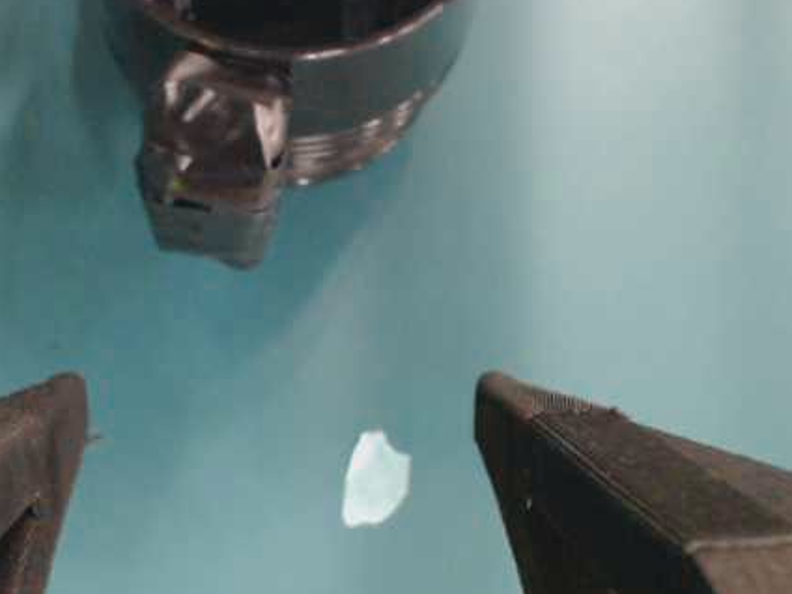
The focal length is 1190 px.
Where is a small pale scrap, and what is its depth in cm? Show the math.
Location: (374, 479)
Edge pixels: (376, 430), (376, 525)
Span in the image = 525 − 430 = 95 px
Physical span ≈ 1.9 cm
Depth = focal length × physical span / span in the image = 1190 × 1.9 / 95 = 23.8 cm
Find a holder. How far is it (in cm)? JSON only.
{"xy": [286, 12], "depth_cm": 24.9}
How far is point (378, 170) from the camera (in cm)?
24.8
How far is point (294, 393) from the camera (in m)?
0.237
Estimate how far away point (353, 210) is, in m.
0.246
